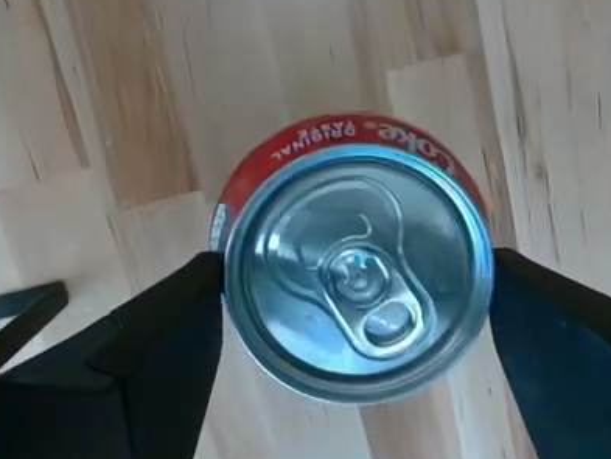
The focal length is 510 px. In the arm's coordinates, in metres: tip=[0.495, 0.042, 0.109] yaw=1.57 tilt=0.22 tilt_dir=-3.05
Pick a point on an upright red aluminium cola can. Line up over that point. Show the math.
Upright red aluminium cola can: at (355, 274)
Going straight down, the gripper lands at: (354, 277)
Offset right in the image: about -0.001 m
Offset up in the image: about 0.003 m
Image right, in the arm's axes = (cos(yaw), sin(yaw)) = (cos(1.57), sin(1.57)) = (0.001, 1.000)
Image up, in the arm's axes = (-sin(yaw), cos(yaw)) = (-1.000, 0.001)
Move = offset right * image right + offset up * image up = -0.001 * (0.001, 1.000) + 0.003 * (-1.000, 0.001) = (-0.003, -0.001) m
Target = tip + move = (0.495, 0.042) + (-0.003, -0.001) = (0.492, 0.041) m
Length of the move = sqrt((-0.003)^2 + (-0.001)^2) = 0.003 m
Already lined up (within 0.02 m)? 0.003 < 0.02, so yes
